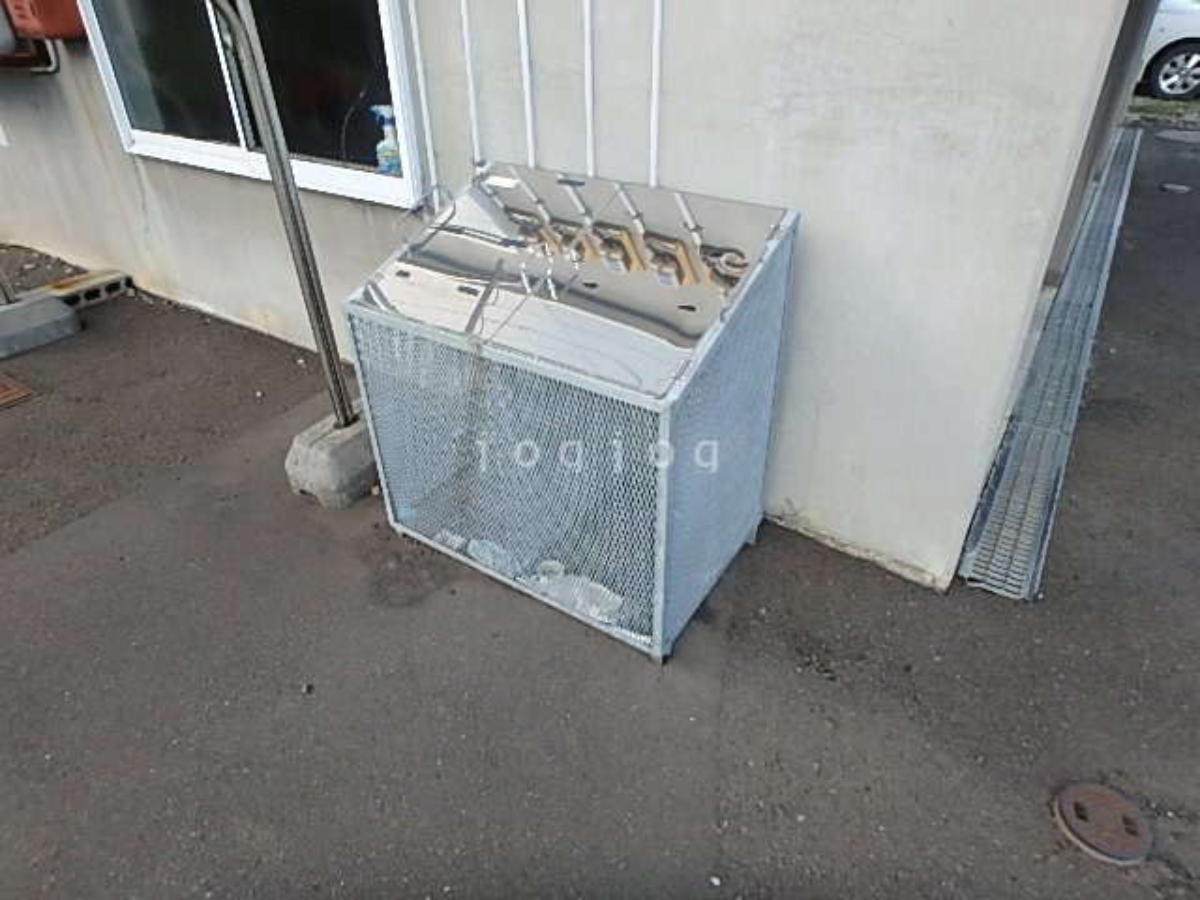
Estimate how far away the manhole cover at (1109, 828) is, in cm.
152.0
